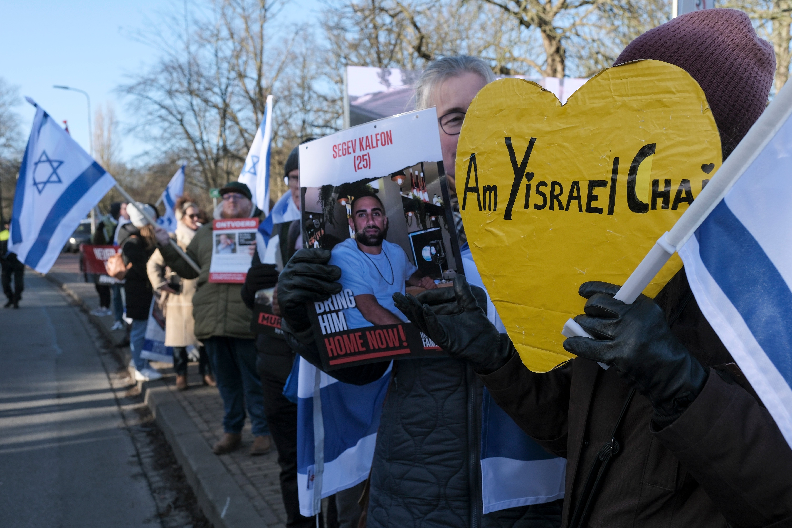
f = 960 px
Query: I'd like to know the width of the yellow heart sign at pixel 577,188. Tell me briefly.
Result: Probably around 1.3 feet.
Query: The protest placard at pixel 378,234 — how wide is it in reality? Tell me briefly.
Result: I'd say 0.8 feet.
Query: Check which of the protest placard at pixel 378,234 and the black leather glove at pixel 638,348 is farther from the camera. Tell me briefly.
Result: I think the protest placard.
